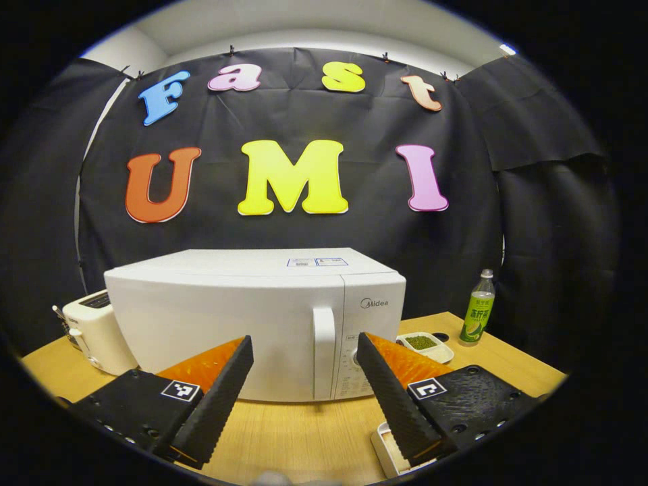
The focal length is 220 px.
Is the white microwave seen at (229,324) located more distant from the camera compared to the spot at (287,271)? No
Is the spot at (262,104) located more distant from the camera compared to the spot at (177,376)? Yes
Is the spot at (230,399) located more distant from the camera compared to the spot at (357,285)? No
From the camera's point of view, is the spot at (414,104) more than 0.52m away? Yes
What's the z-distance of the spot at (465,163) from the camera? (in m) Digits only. 0.720
